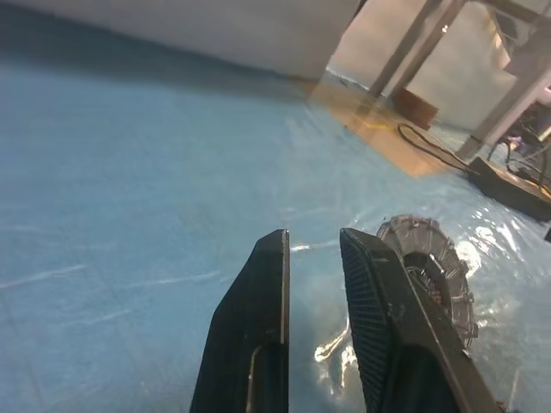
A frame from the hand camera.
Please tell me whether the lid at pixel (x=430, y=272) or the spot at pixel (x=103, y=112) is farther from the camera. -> the spot at pixel (x=103, y=112)
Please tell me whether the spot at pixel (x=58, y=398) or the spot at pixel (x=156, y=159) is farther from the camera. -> the spot at pixel (x=156, y=159)
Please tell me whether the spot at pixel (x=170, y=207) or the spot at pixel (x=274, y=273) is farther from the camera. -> the spot at pixel (x=170, y=207)
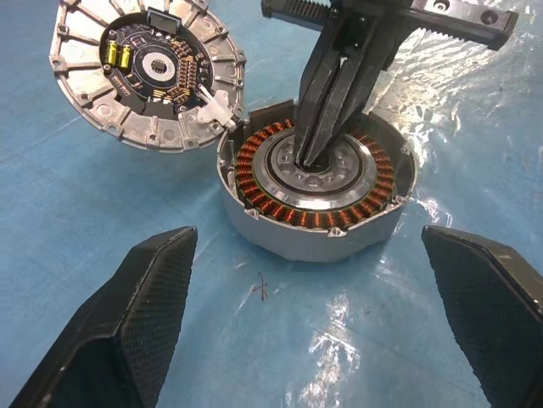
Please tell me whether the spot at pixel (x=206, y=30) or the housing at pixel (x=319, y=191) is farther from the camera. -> the spot at pixel (x=206, y=30)
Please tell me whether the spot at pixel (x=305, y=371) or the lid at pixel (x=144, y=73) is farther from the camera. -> the lid at pixel (x=144, y=73)
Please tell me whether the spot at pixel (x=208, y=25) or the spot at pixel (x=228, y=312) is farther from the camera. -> the spot at pixel (x=208, y=25)
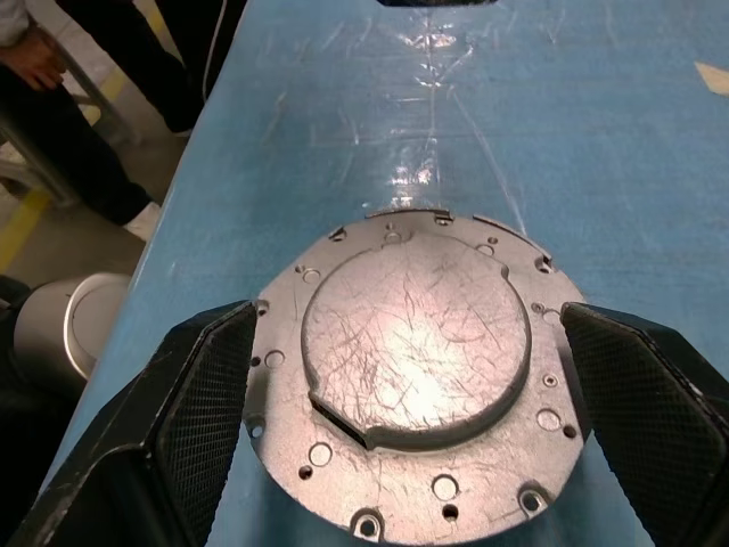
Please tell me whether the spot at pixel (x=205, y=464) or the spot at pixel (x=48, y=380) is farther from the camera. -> the spot at pixel (x=48, y=380)
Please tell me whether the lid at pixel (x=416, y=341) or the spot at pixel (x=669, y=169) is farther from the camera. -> the spot at pixel (x=669, y=169)
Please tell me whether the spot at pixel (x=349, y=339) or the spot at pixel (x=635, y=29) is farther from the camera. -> the spot at pixel (x=635, y=29)
